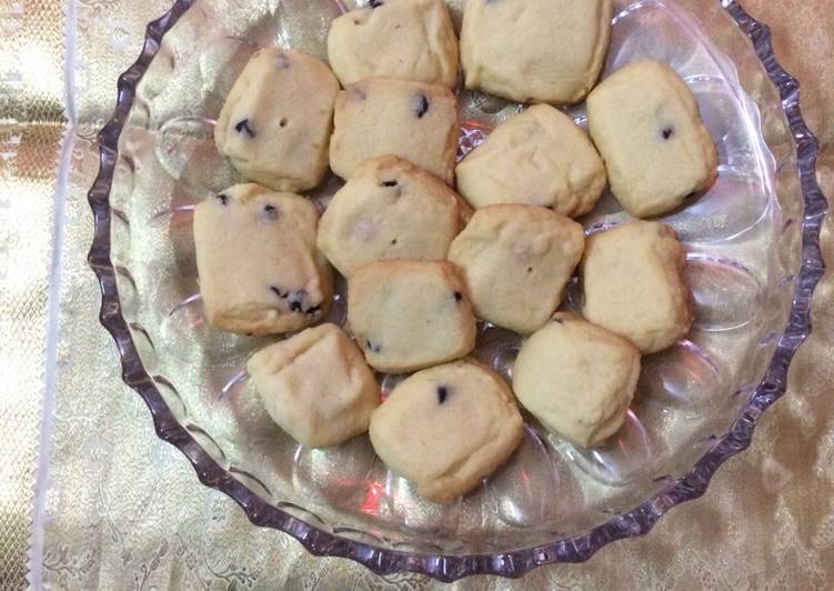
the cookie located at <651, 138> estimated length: 5.5 centimetres.
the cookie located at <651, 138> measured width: 3.8 centimetres.
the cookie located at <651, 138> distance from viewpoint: 46.1 centimetres.
